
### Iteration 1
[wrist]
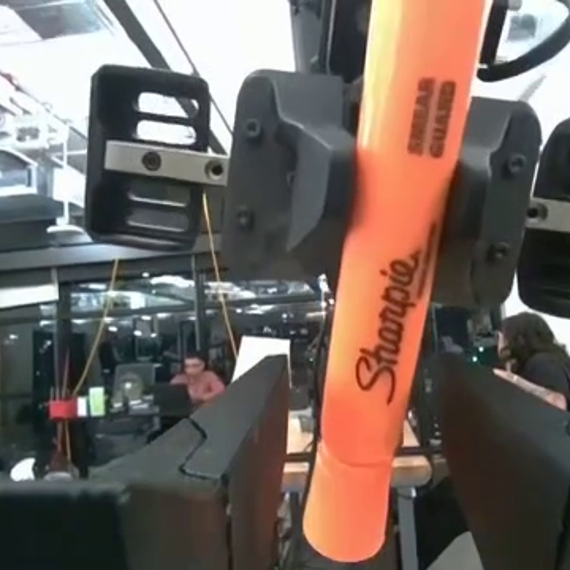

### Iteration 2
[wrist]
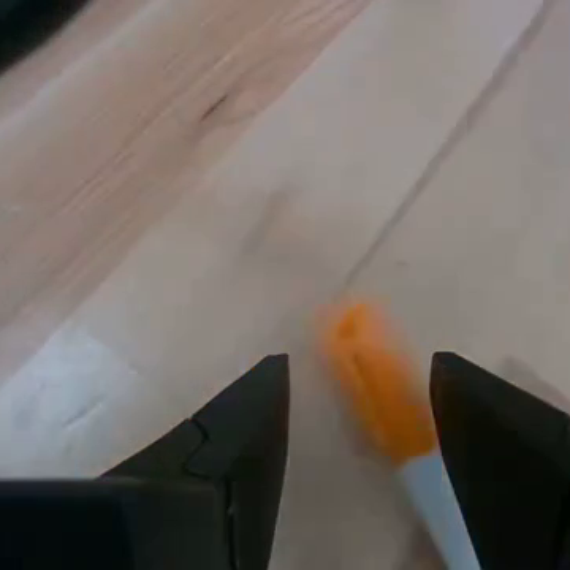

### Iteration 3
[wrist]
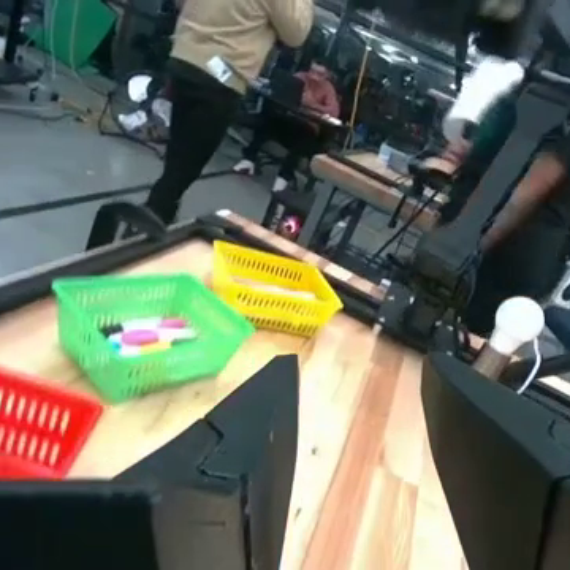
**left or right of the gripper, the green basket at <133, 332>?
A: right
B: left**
B

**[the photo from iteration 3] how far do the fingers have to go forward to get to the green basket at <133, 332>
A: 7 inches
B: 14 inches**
B

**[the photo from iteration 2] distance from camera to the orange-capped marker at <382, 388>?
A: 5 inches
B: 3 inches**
A

